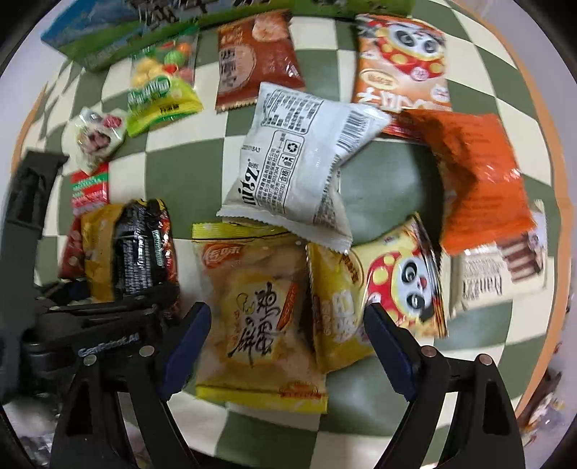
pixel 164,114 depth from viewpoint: 0.14m
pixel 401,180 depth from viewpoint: 0.12m
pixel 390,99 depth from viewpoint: 0.12m
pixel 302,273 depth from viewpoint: 0.13m
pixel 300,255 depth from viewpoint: 0.13m
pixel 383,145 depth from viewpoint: 0.12m
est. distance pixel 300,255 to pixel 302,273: 0.01m
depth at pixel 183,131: 0.14m
